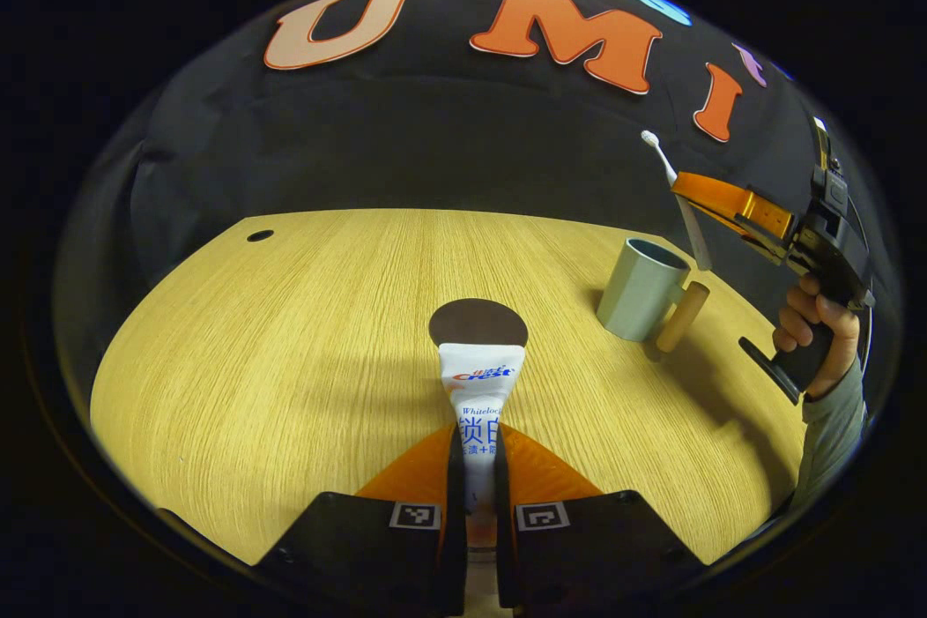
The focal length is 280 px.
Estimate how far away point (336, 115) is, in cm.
37.5
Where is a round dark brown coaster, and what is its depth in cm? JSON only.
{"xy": [477, 320], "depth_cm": 27.4}
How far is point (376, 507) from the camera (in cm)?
6.2
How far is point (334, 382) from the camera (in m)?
0.193
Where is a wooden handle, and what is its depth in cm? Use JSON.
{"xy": [684, 316], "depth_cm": 21.4}
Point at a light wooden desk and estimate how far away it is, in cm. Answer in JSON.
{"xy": [283, 353], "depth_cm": 20.5}
